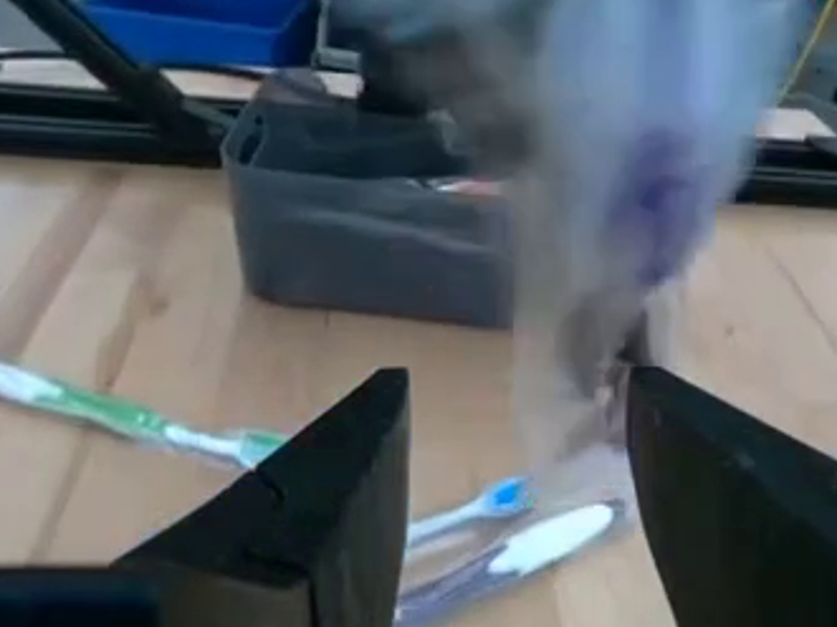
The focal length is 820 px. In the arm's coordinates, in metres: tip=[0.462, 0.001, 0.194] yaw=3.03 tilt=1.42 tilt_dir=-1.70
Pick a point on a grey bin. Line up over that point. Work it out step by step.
Grey bin: pixel (372, 243)
Spot straight below the gripper: below the image
Error right in the image: about -0.033 m
Error up in the image: about 0.272 m
Image right, in the arm's axes = (cos(yaw), sin(yaw)) = (cos(3.03), sin(3.03)) = (-0.994, 0.111)
Image up, in the arm's axes = (-sin(yaw), cos(yaw)) = (-0.111, -0.994)
Move = error right * image right + error up * image up = -0.033 * (-0.994, 0.111) + 0.272 * (-0.111, -0.994) = (0.003, -0.274) m
Target = tip + move = (0.462, 0.001) + (0.003, -0.274) = (0.465, -0.273) m
Length of the move = sqrt(0.003^2 + (-0.274)^2) = 0.274 m
Already lined up (within 0.02 m)? 0.274 >= 0.02, so no
